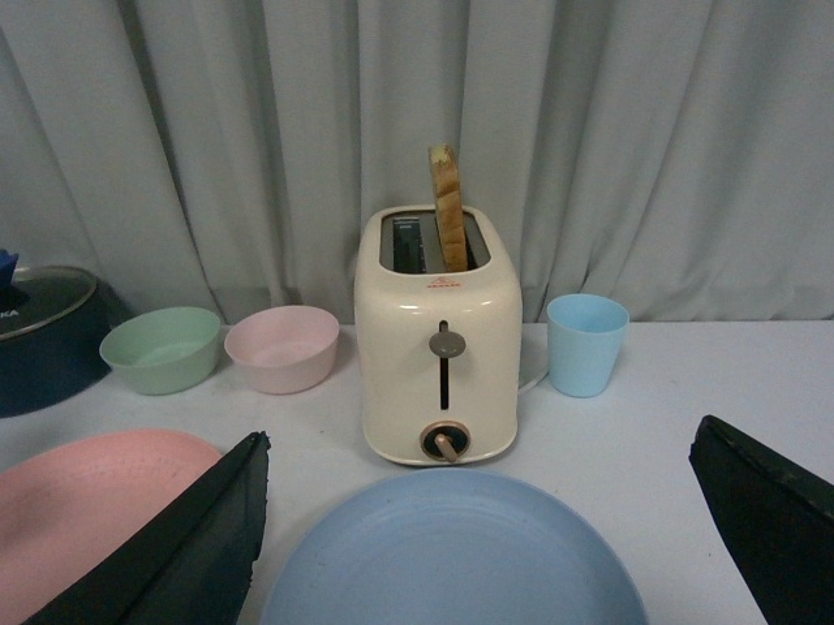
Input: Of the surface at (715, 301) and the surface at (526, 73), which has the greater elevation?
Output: The surface at (526, 73).
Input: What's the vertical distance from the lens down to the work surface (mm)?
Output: 323 millimeters.
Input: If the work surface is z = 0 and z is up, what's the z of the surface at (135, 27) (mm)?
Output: 319 millimeters.
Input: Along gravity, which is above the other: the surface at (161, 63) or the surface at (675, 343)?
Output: The surface at (161, 63).
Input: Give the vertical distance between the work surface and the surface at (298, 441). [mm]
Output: 0 millimeters.
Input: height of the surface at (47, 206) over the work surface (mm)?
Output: 160 millimeters.
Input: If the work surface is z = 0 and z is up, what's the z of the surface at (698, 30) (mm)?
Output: 307 millimeters.
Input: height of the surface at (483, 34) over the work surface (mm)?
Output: 308 millimeters.
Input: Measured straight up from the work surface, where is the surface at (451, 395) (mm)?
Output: 81 millimeters.
